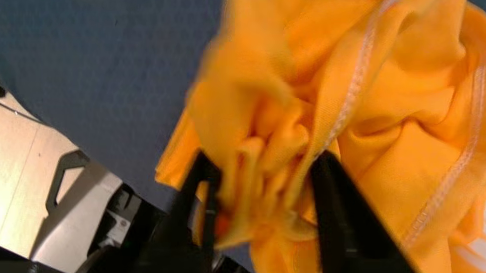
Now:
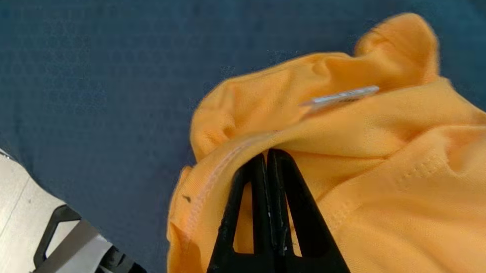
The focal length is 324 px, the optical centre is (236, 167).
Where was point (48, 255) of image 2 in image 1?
[58, 201]
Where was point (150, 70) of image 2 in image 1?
out of view
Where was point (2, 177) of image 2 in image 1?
[11, 132]
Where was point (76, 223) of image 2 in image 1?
[81, 170]
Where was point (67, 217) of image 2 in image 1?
[72, 164]
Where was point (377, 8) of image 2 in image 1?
out of view
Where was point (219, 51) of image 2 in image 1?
out of view
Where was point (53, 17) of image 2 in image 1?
out of view
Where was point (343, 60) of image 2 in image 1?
out of view
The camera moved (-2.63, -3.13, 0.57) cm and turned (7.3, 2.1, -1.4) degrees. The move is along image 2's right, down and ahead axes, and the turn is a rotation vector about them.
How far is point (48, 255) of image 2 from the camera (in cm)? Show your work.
Match in image 1: (58, 201)
Lens distortion: small
With the camera's turn undone = (58, 201) rotated by (-7.3, -2.1, 1.4) degrees = (37, 240)
Disparity in y = 240 − 255 = -15 px
Pixels from centre = 240 − 167 = 73 px
Depth = (focal length × move down − pixels from centre × move ahead) / disparity = (324 × (-3.13) − 73 × 0.57) / (-15) = (-1014.12 − 41.61) / (-15) = -1055.73 / (-15) = 70.4 cm
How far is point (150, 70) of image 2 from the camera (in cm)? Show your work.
Match in image 1: out of view, so can't triangulate
Estimated depth ≈ 16.4 cm
